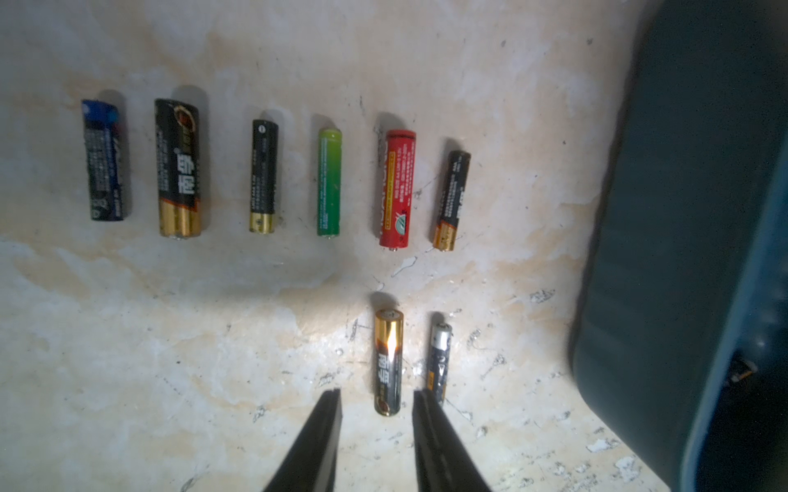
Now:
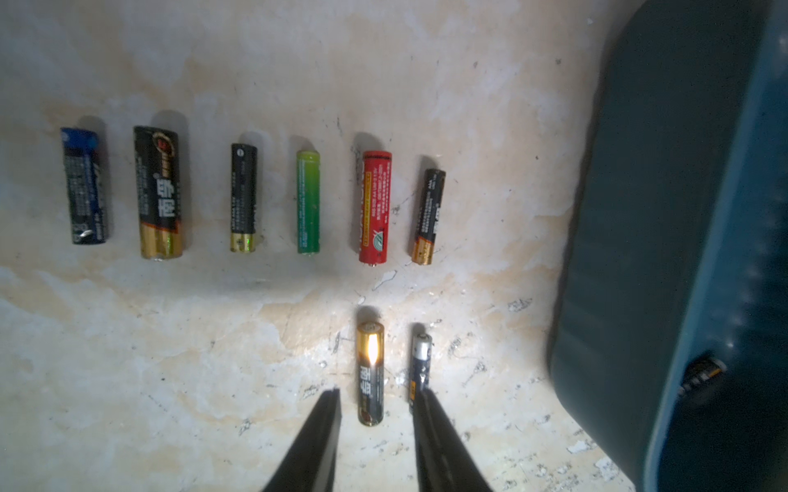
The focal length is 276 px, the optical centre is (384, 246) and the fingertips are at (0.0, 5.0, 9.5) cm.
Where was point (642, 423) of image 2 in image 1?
[679, 423]
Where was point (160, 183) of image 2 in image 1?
[181, 158]
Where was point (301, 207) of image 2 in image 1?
[321, 187]
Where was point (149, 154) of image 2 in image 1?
[170, 128]
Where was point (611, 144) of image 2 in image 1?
[646, 127]
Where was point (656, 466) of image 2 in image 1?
[694, 467]
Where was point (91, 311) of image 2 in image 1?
[108, 290]
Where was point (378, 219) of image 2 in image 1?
[401, 201]
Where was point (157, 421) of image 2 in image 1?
[171, 405]
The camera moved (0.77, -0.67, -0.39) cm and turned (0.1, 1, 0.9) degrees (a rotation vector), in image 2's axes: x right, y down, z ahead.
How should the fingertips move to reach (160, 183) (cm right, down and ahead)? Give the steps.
Match in image 1: (181, 158)
Lens distortion: small
Without the rotation = (181, 158) rotated by (-0.1, -1, -0.9) degrees = (172, 161)
Disparity in y = 161 - 183 = -22 px
Pixels from centre = 161 - 246 = -85 px
Depth = (focal length × move down - pixels from centre × move ahead) / disparity = (276 × (-0.67) - (-85) × (-0.39)) / (-22) = (-184.92 - 33.15) / (-22) = -218.07 / (-22) = 9.9 cm
Right of the camera = (x - centre x) × depth / focal length = (160 - 384) × 9.9 / 276 = -8.0 cm
Down from the camera = (y - centre y) × depth / focal length = (183 - 246) × 9.9 / 276 = -2.3 cm
From the fingertips = (right, down, depth) - fingertips = (-8.0, -2.3, 9.9) - (0.0, 5.0, 9.5) = (-8.0, -7.3, 0.4) cm
Between the fingers? no
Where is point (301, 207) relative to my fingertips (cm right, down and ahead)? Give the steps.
Match in image 1: (321, 187)
Lens distortion: small, but non-square pixels can throw off triangulation
Estimated depth ≈ 12.1 cm
Right of the camera = (x - centre x) × depth / focal length = (301 - 384) × 12.1 / 276 = -3.6 cm
Down from the camera = (y - centre y) × depth / focal length = (207 - 246) × 12.1 / 276 = -1.7 cm
From the fingertips = (right, down, depth) - fingertips = (-3.6, -1.7, 12.1) - (0.0, 5.0, 9.5) = (-3.6, -6.7, 2.6) cm
Between the fingers? no
